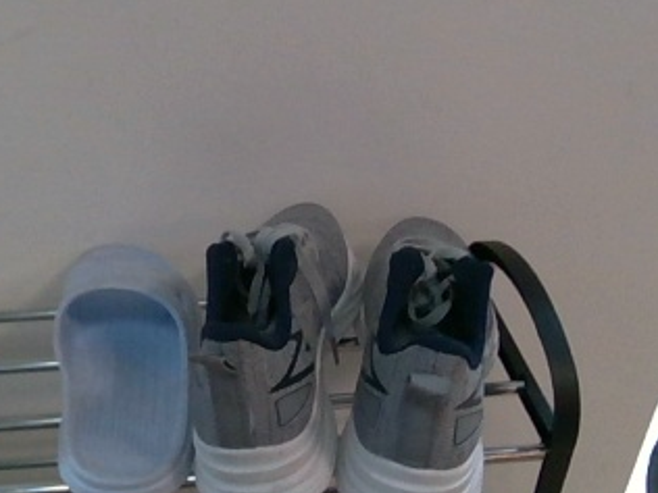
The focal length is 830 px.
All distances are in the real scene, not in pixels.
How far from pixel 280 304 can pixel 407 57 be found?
0.734 feet

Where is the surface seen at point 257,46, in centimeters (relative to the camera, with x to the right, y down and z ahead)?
(-5.0, -13.7, 57.2)

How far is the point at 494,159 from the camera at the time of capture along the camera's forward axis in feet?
2.138

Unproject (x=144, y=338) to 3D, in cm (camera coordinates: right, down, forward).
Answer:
(-12.7, 6.3, 56.3)

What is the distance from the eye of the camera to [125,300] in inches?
21.98

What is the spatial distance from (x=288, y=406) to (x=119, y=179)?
249mm

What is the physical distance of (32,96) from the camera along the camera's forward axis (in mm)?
561

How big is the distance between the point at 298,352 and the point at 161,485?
0.373ft

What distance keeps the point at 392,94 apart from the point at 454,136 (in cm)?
6.1

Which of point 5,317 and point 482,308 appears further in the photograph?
point 5,317

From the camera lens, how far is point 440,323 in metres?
0.503

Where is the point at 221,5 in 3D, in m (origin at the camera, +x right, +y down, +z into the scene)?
(-0.072, -0.161, 0.552)

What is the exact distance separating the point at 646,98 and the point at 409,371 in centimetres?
35.2

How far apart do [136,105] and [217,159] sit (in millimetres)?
73

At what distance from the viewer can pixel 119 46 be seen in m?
0.554

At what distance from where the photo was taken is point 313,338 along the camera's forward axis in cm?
48.9

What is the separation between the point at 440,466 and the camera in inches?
16.92

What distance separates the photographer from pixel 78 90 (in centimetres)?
56.5

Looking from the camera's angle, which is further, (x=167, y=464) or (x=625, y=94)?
(x=625, y=94)

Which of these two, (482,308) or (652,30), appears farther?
(652,30)

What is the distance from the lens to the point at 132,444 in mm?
483
